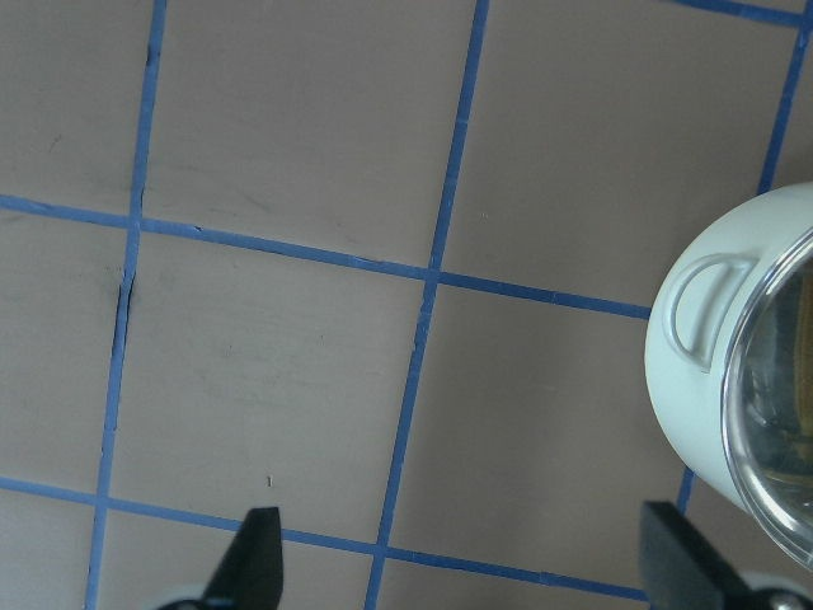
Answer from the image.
<question>How far ahead of your fingertips is the lid near <769, 371>, counting only the way the gripper faces? Tell me briefly.</question>
<answer>About 275 mm, forward only.</answer>
<question>need to line the fingers up with the lid near <769, 371>, which way, left or right? Tell me briefly.</question>
<answer>Right!</answer>
